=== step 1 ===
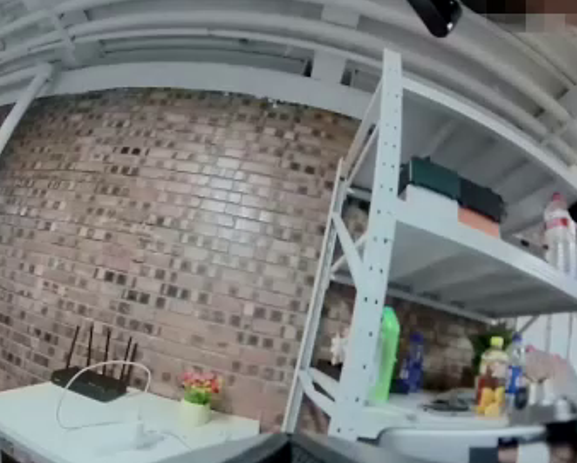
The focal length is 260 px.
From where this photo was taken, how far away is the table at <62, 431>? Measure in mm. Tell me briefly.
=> About 361mm from the camera.
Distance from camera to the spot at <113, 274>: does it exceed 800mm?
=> yes
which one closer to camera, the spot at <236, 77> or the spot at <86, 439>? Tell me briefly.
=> The spot at <86, 439> is in front.
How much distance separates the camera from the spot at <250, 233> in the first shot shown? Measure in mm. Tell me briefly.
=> Depth: 1117mm.
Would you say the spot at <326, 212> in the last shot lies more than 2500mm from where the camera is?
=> no
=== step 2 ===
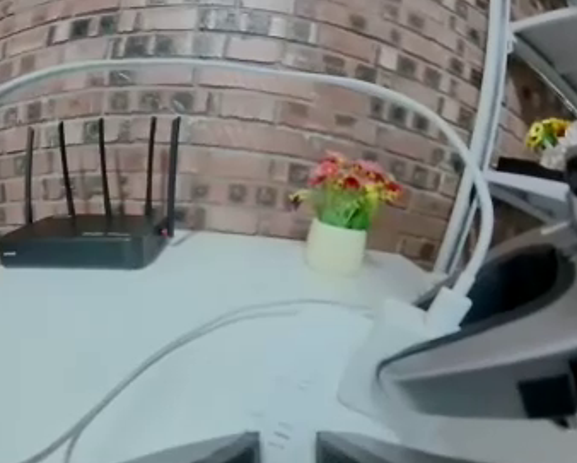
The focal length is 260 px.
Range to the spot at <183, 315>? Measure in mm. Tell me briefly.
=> Roughly 232mm from the viewpoint.
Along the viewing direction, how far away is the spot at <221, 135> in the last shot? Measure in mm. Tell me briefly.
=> It's about 527mm away.
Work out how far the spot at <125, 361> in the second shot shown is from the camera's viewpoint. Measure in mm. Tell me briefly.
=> 156mm from the camera.
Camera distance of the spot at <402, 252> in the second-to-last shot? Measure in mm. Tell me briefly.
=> I'd say 664mm.
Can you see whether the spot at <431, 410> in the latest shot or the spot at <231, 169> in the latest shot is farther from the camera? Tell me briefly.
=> The spot at <231, 169> in the latest shot, it's more distant.
